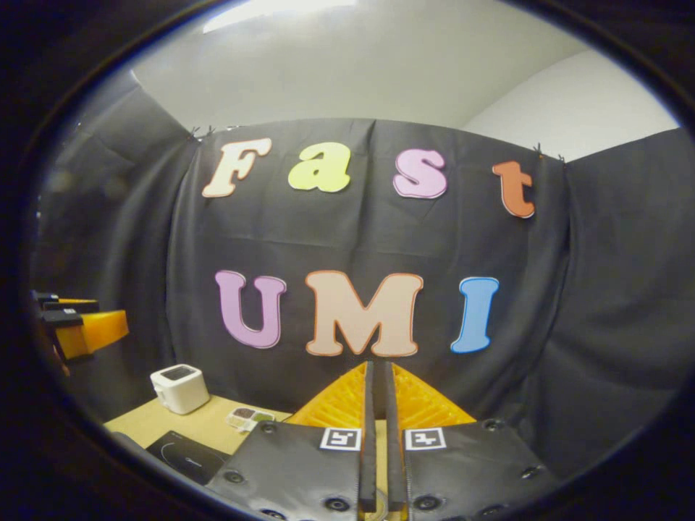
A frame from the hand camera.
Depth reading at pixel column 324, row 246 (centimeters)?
Its depth is about 74.8 cm.
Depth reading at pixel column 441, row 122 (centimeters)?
Its depth is about 205.5 cm.
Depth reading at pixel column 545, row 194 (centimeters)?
Its depth is about 72.2 cm.
